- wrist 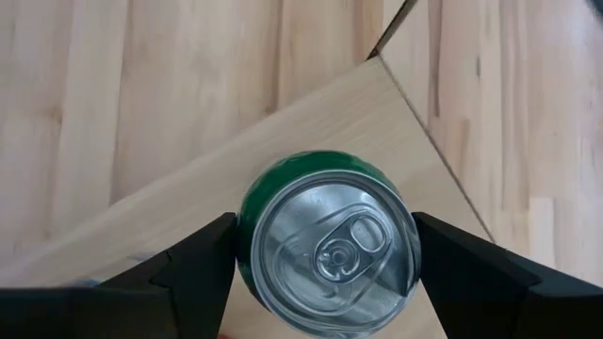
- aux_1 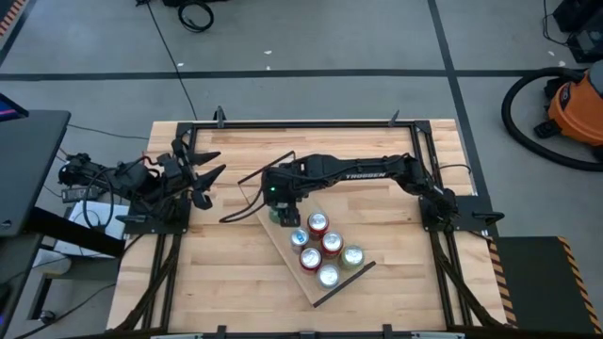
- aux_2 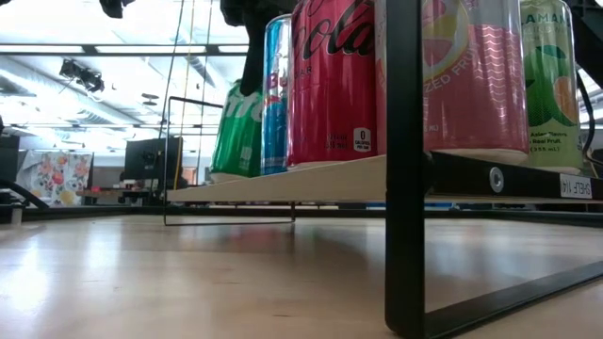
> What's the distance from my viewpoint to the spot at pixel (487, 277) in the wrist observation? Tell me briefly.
0.067 m.
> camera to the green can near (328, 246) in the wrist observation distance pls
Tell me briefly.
Estimated at 0.089 m.
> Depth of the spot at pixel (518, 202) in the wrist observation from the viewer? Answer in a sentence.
I'd estimate 0.276 m.
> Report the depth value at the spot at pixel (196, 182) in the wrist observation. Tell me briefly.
Somewhere near 0.217 m.
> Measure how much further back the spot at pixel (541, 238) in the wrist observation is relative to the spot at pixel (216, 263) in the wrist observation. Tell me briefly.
Around 0.193 m, I think.
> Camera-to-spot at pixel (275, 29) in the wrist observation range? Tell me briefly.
Close to 0.270 m.
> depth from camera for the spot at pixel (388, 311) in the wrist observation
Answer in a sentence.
It's 0.091 m away.
